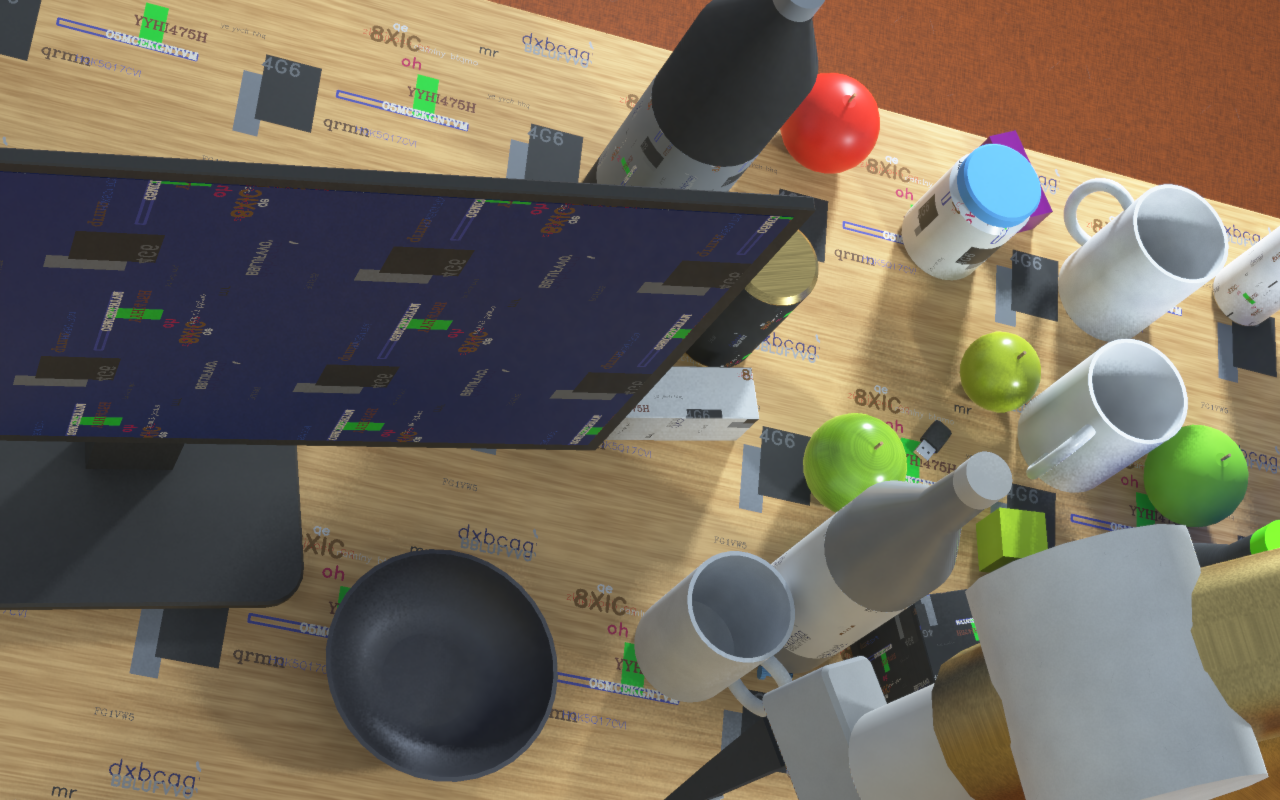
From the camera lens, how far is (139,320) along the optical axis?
1.21 m

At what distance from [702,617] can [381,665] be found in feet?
0.76

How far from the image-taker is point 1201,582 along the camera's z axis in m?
0.93

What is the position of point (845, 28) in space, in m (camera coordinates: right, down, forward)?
(0.270, -0.488, 2.962)

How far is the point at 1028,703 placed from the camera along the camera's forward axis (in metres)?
0.92

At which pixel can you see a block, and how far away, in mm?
[1009, 537], 1621 mm

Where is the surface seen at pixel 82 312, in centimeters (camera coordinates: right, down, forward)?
(-29.3, -4.6, 118.7)

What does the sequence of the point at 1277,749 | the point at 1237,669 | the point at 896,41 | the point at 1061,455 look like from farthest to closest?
the point at 896,41 → the point at 1061,455 → the point at 1277,749 → the point at 1237,669

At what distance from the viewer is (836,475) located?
1.57 m

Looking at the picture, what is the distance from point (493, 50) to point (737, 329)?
292 mm

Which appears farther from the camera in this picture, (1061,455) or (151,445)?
(1061,455)

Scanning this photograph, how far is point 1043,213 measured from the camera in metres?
1.75

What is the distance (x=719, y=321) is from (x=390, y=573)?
29.6 cm

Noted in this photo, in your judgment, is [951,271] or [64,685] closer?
[64,685]

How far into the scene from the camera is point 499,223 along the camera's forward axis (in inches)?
44.94

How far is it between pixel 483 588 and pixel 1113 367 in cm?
51.6

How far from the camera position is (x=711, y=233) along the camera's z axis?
3.874 ft

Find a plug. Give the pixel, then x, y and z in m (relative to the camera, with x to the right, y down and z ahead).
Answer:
(932,440), at (0.215, 0.030, 1.662)

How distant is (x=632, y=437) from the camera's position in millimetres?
1582
